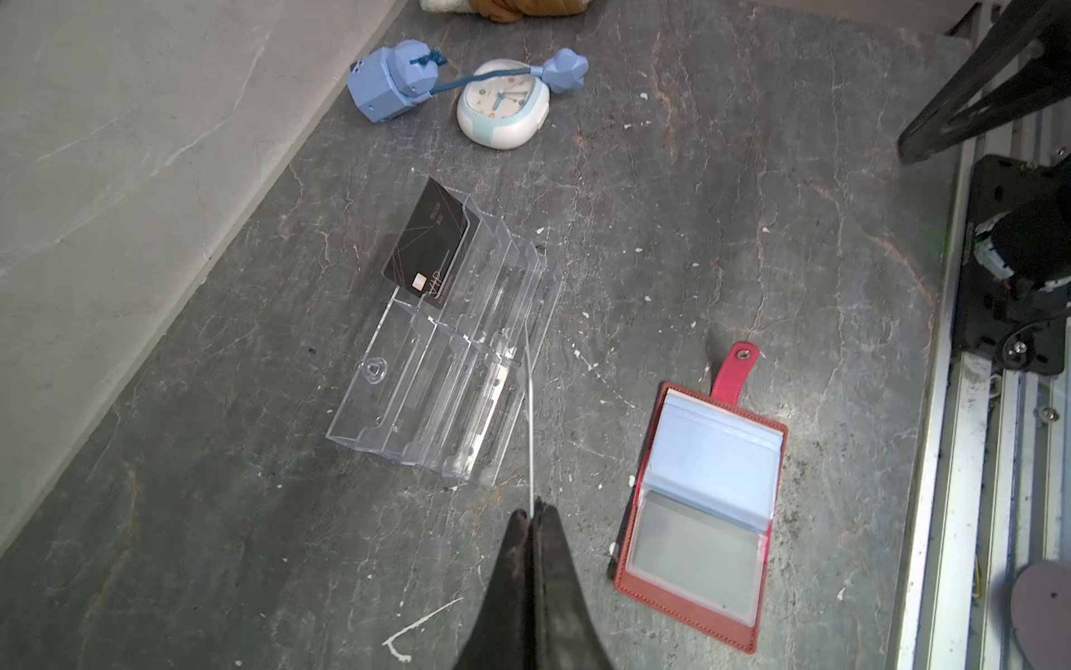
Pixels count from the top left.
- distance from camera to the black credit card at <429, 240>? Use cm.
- 30.1 centimetres
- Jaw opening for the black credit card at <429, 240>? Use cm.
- 4.5 centimetres
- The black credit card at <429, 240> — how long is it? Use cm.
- 8.4 centimetres
